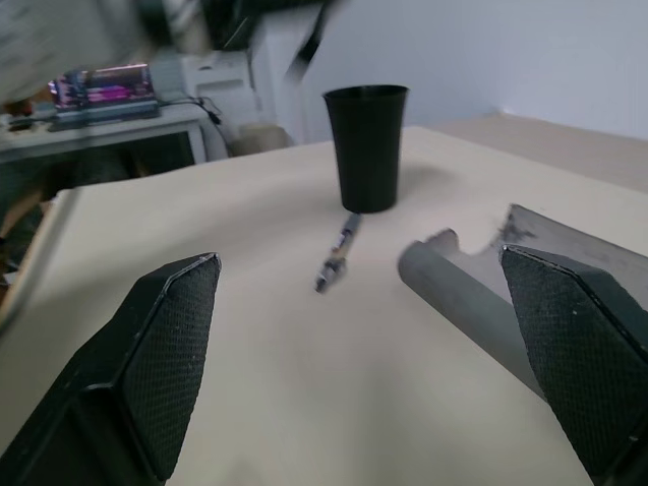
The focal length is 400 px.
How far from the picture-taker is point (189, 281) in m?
0.08

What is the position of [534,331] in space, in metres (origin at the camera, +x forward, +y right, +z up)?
(0.086, 0.045, -0.019)

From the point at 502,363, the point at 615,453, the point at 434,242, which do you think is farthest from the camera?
the point at 434,242

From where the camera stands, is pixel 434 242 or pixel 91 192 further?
pixel 91 192

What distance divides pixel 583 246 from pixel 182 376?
1.002 feet

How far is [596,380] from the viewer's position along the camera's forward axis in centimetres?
6.7

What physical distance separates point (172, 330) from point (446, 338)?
0.21m

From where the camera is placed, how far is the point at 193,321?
3.23 inches

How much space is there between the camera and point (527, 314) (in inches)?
3.51

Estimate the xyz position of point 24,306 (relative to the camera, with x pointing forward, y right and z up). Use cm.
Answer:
(32.5, -24.7, -5.3)

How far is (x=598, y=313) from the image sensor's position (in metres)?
0.07

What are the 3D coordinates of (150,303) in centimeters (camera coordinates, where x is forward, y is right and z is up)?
(6.7, -2.9, -1.0)

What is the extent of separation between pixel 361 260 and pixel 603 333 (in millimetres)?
267

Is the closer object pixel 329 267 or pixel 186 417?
pixel 186 417

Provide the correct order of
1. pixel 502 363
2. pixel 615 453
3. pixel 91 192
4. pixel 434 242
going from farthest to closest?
pixel 91 192 > pixel 434 242 > pixel 502 363 > pixel 615 453

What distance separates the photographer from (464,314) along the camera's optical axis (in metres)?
0.25

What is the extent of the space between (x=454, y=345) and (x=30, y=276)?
37.8cm

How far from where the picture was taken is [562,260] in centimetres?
8.3

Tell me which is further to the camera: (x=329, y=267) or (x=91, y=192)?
(x=91, y=192)

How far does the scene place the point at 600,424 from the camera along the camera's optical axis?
66 mm

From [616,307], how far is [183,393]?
77mm

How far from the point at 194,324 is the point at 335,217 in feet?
1.11

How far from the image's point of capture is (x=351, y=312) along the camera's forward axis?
0.909 feet
